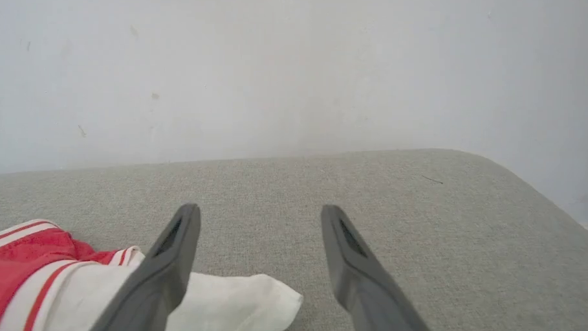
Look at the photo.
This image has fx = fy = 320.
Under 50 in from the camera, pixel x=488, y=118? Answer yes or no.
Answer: Yes.
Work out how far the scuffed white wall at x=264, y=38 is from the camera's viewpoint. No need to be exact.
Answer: Approximately 17 in.
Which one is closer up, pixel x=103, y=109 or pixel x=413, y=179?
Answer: Pixel x=413, y=179.
